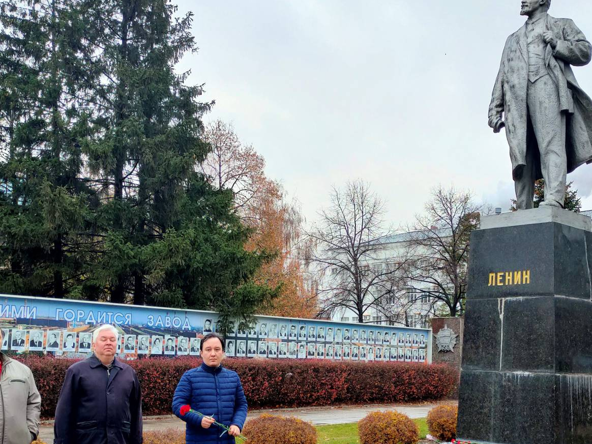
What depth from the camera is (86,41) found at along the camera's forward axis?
2187 cm

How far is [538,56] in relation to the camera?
7.80 m

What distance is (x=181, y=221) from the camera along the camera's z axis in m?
21.1

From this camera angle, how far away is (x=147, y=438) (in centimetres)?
863

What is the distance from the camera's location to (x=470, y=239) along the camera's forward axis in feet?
25.7

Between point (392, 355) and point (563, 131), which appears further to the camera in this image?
point (392, 355)

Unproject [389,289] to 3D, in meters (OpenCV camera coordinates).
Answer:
(5.03, 3.66, 37.39)

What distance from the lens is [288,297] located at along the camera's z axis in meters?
33.3

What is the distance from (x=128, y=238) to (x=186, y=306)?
2653mm

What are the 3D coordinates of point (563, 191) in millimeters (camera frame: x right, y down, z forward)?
(2912, -327, 7601)

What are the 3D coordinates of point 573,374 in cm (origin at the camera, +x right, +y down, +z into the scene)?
(272, 149, 688)

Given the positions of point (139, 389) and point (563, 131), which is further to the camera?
point (563, 131)

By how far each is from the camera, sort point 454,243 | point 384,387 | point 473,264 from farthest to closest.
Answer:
point 454,243 → point 384,387 → point 473,264

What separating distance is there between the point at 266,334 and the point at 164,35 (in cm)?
1069

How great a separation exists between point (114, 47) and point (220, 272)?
8077 mm

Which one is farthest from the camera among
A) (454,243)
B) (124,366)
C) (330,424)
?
(454,243)

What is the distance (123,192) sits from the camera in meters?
21.5

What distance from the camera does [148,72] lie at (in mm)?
20999

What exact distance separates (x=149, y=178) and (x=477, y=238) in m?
14.3

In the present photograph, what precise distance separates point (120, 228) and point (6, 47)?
23.1 ft

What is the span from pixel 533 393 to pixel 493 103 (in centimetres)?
337

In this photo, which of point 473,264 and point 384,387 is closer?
point 473,264

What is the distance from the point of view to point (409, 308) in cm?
3977
